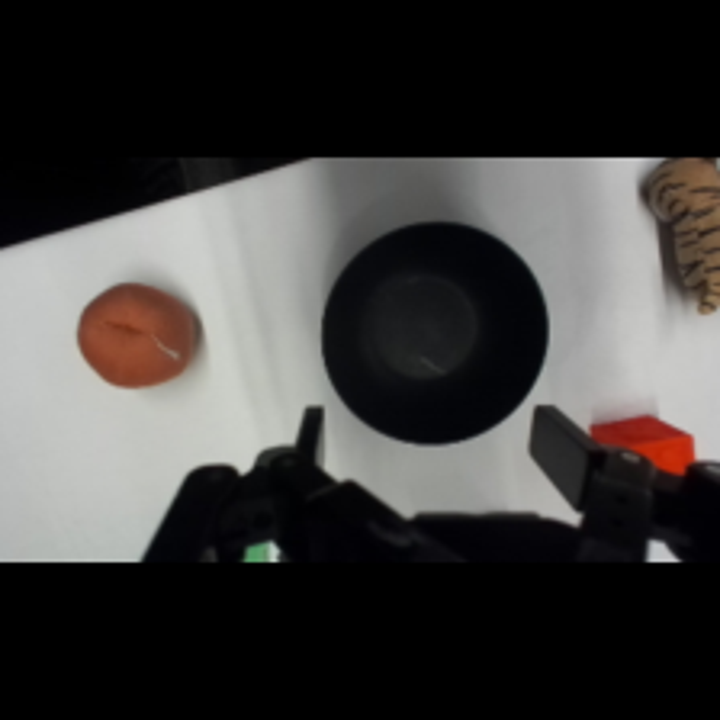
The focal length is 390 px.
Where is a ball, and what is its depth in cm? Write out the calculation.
Location: (139, 332)
Endpoints: (139, 284), (139, 387)
Apparent size = 387 - 284 = 103 px
Actual size: about 8.8 cm
Depth = focal length * actual size / apparent size = 390 * 8.8 / 103 = 33.3 cm
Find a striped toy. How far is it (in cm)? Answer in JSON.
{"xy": [689, 226], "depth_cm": 29.6}
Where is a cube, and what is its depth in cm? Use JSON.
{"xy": [641, 438], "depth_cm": 32.8}
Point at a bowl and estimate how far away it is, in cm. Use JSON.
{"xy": [435, 332], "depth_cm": 36.4}
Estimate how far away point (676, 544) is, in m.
0.105
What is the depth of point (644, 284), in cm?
34.5
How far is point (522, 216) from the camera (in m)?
0.343
